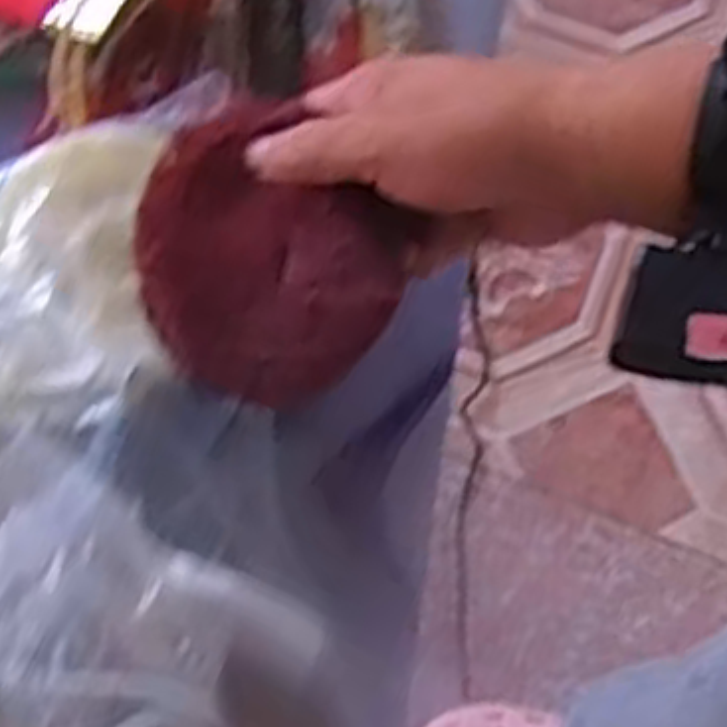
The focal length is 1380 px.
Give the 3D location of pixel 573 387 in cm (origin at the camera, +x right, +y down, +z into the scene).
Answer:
(18.2, 2.0, 121.8)

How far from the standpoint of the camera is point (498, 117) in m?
0.381

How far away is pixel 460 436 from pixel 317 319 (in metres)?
0.796

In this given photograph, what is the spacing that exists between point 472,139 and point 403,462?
5.66 inches

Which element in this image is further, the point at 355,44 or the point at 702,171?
the point at 355,44

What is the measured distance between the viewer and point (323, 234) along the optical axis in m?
0.415

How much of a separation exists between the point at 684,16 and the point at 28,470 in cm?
103.2

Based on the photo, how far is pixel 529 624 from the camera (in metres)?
1.159

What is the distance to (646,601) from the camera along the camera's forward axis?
1.169 metres

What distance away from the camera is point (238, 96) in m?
0.452

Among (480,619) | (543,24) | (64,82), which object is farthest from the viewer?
(543,24)

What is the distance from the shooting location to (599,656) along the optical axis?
115.4 cm

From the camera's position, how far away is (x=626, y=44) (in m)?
1.310

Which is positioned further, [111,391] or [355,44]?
[355,44]

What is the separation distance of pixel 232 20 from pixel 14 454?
0.610 ft

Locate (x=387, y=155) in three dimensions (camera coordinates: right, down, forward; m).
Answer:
(0.007, -0.061, 0.406)

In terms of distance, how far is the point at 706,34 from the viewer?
1.307m

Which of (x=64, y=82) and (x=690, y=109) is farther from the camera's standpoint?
(x=64, y=82)

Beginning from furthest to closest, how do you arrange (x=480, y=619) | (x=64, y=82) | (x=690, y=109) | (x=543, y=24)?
(x=543, y=24), (x=480, y=619), (x=64, y=82), (x=690, y=109)

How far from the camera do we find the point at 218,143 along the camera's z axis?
431mm

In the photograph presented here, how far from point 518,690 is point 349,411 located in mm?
715

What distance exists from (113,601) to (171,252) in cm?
10.7

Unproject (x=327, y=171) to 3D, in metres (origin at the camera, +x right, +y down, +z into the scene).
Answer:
(-0.011, -0.058, 0.416)
